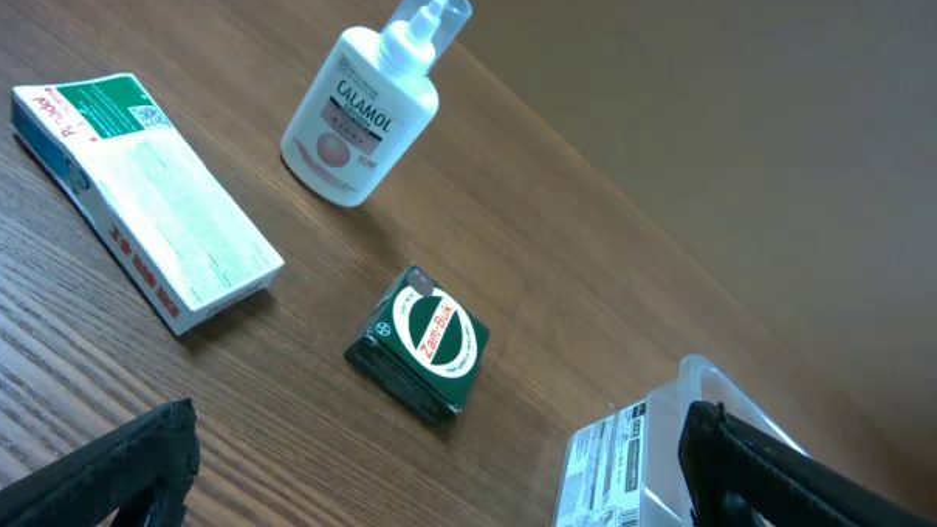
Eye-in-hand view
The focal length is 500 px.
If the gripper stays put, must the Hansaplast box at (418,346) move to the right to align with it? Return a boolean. true
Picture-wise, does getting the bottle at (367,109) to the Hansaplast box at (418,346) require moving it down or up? down
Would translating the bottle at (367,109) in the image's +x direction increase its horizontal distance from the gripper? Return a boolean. false
